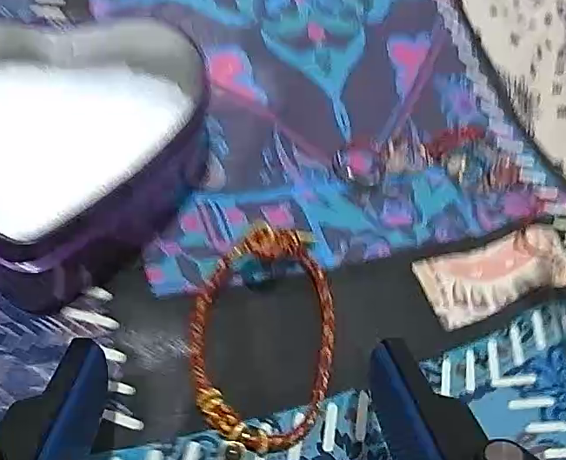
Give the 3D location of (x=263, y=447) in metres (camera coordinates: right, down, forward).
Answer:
(-0.004, 0.057, 0.131)

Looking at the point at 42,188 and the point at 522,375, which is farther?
the point at 522,375

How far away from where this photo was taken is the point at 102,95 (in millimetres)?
165

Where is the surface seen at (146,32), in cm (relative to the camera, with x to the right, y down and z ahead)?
(-4.7, -7.0, 17.5)

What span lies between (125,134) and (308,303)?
0.075 meters

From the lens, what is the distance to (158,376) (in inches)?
5.31

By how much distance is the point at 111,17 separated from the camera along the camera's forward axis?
204 mm

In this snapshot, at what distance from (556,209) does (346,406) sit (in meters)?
0.146

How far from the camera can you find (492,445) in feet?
0.259

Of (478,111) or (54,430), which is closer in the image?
(54,430)

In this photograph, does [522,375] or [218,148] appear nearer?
[522,375]

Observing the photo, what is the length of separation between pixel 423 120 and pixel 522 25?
0.419ft

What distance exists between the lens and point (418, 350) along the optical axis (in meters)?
0.160

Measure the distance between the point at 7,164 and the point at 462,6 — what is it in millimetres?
250

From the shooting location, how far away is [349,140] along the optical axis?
8.47 inches

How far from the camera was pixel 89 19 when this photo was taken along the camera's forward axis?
20.2 centimetres

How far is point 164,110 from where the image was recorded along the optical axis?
6.29 inches

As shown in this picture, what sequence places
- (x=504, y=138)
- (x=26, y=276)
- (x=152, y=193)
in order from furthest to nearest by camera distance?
(x=504, y=138) > (x=152, y=193) > (x=26, y=276)

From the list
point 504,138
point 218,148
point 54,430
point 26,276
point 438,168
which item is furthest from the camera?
point 504,138

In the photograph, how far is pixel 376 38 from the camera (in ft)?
0.766

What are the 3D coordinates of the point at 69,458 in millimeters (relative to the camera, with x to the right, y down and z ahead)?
(-38, 42, 85)

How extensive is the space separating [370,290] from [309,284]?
2.1 centimetres

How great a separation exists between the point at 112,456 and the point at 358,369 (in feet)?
0.242
